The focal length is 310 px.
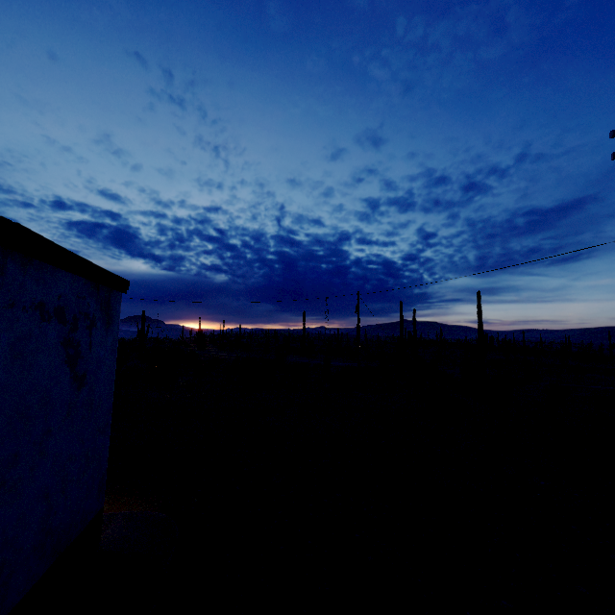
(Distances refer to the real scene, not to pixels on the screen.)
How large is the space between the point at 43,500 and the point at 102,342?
237 centimetres

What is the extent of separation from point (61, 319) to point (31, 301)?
643mm

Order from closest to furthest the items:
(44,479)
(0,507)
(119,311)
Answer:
(0,507) → (44,479) → (119,311)

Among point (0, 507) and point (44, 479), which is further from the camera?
point (44, 479)

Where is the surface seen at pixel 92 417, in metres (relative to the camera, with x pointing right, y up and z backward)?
(-3.62, -1.86, -5.19)

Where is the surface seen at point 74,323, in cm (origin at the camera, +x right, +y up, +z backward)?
(-344, -23, -454)

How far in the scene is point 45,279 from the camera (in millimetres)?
3863

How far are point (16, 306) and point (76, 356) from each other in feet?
4.76

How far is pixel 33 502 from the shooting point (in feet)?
12.4

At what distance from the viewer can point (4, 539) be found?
335 cm

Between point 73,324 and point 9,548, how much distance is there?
8.76 ft

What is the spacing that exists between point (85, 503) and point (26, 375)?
284 centimetres

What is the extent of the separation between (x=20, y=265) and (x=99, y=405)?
297cm

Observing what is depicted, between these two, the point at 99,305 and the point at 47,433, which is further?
the point at 99,305

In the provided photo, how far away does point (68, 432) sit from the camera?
4.50 meters

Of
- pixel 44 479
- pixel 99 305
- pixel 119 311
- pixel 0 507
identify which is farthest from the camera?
pixel 119 311

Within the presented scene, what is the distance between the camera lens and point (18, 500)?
355 cm

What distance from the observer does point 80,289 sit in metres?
4.66

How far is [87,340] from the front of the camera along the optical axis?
4.94 m

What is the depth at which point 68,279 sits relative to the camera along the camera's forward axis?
435cm

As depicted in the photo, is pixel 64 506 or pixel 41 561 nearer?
pixel 41 561

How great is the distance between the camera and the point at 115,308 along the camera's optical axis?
233 inches

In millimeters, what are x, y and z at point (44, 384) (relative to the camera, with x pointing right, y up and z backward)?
(-3354, -987, -3924)
